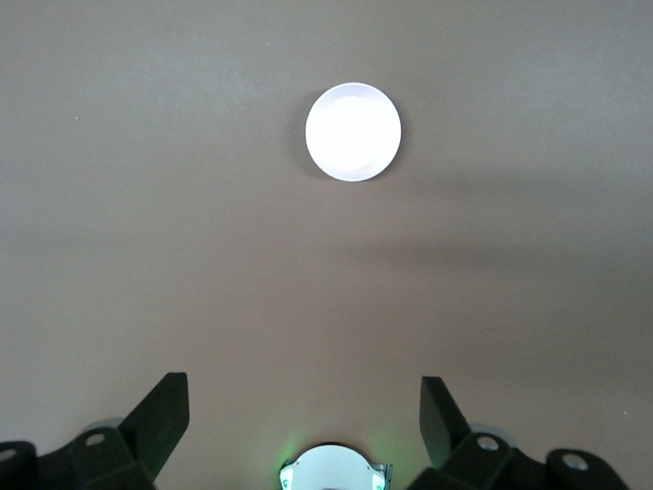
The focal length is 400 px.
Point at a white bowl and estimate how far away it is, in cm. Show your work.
Location: (352, 123)
Endpoints: (353, 83), (353, 181)
Span in the image = 181 - 83 = 98 px
Actual span: about 12.3 cm
Distance = focal length * actual span / span in the image = 400 * 12.3 / 98 = 50.2 cm
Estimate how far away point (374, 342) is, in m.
0.628
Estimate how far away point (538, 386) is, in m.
0.636
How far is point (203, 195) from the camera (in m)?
0.572
